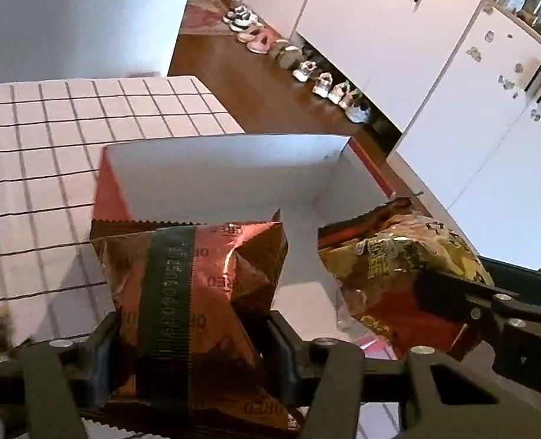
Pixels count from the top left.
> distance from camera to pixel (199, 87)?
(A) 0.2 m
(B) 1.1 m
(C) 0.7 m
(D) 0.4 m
(C) 0.7 m
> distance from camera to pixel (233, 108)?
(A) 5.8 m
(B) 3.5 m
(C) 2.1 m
(C) 2.1 m
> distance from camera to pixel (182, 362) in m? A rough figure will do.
0.1 m
